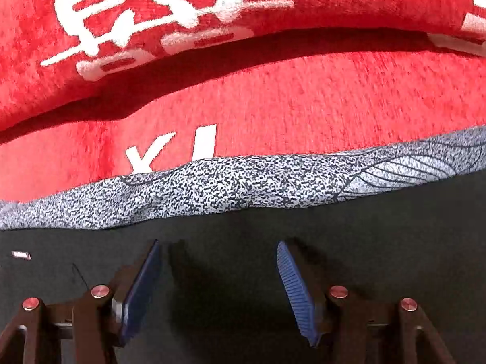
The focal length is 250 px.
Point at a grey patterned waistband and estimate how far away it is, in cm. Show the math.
Pixel: (218, 184)
Edges: (247, 156), (253, 206)
Span in pixels = √((253 - 247)² + (206 - 156)²) = 50 px
Actual span ≈ 2.6 cm
Distance from the camera = focal length · actual span / span in pixels = 250 · 2.6 / 50 = 13.0 cm
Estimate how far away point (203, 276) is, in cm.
12.2
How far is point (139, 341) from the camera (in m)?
0.121
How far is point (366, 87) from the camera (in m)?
0.158
